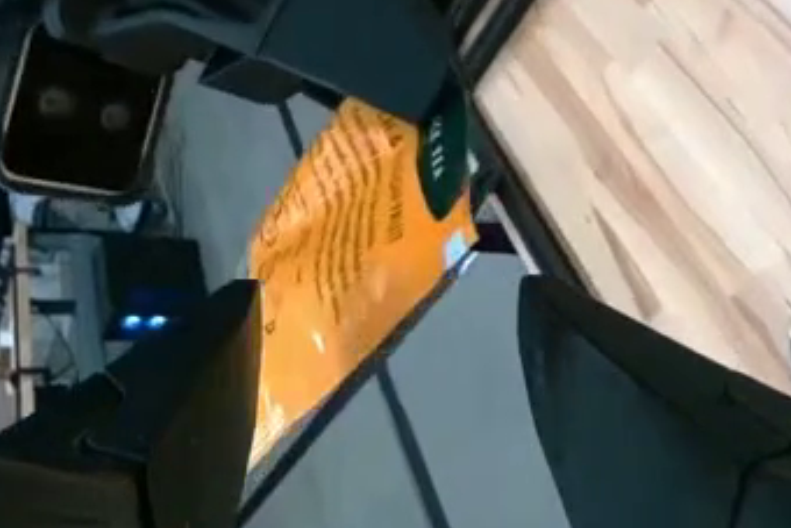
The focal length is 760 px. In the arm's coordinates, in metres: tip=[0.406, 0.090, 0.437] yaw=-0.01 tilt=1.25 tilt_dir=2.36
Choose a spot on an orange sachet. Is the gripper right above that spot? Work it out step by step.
Orange sachet: pixel (357, 261)
Spot straight below the gripper: (397, 315)
Offset right in the image ≈ -0.009 m
Offset up in the image ≈ 0.010 m
Image right, in the arm's axes = (cos(yaw), sin(yaw)) = (cos(-0.01), sin(-0.01)) = (1.000, -0.010)
Image up, in the arm's axes = (-sin(yaw), cos(yaw)) = (0.010, 1.000)
Move = offset right · image right + offset up · image up = -0.009 · (1.000, -0.010) + 0.010 · (0.010, 1.000) = (-0.009, 0.010) m
Goal = tip + move = (0.406, 0.090) + (-0.009, 0.010) = (0.397, 0.100) m
Length of the move = √((-0.009)² + 0.010²) = 0.013 m
Lined up (within 0.02 m)? 0.013 < 0.02, so yes
